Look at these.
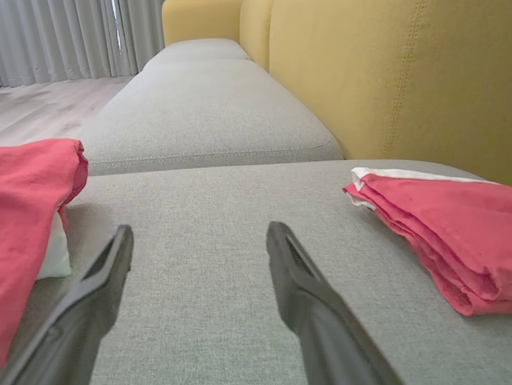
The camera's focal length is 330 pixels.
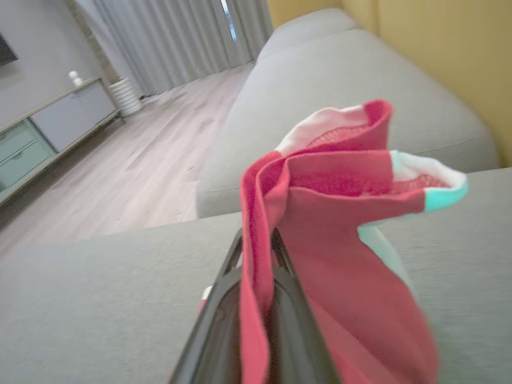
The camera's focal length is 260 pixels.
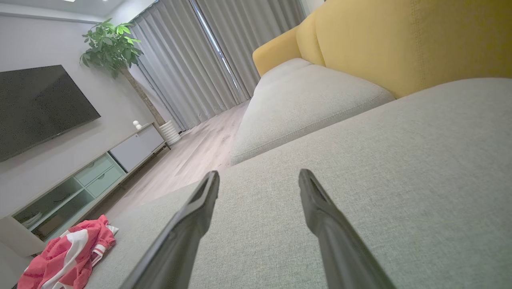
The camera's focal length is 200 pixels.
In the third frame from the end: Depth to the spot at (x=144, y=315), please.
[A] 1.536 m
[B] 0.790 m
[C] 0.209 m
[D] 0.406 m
C
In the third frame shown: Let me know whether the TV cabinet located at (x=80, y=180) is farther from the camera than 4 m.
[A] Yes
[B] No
B
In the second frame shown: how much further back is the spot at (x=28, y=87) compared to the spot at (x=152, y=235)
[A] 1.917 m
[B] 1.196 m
A
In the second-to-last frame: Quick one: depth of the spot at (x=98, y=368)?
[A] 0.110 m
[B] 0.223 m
B
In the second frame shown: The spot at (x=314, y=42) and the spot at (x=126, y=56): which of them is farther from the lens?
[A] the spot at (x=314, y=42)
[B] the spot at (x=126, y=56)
B
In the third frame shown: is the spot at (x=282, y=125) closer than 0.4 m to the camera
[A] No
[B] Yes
A
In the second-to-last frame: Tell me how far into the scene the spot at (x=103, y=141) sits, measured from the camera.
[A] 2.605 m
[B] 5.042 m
A
